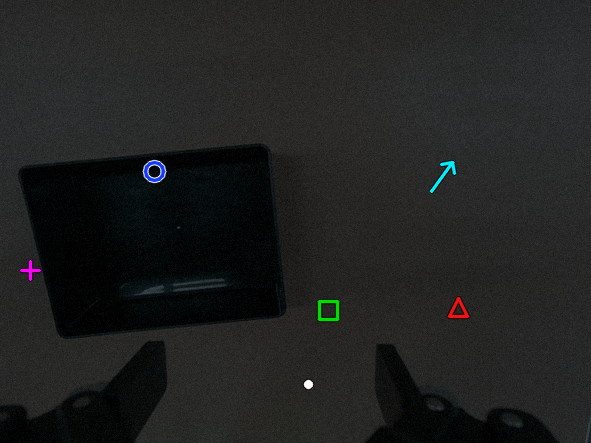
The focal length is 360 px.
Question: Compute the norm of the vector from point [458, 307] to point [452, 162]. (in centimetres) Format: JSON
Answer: {"estimate_cm": 25}

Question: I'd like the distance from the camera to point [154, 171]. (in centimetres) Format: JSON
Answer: {"estimate_cm": 55}

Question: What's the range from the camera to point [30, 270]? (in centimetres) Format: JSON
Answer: {"estimate_cm": 58}

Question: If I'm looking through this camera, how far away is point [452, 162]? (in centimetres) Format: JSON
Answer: {"estimate_cm": 57}

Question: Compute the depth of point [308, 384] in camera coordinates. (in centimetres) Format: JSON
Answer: {"estimate_cm": 63}

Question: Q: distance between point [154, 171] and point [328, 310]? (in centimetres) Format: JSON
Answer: {"estimate_cm": 36}

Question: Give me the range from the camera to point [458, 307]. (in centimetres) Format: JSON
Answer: {"estimate_cm": 61}

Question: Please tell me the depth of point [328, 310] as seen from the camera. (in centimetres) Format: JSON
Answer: {"estimate_cm": 60}

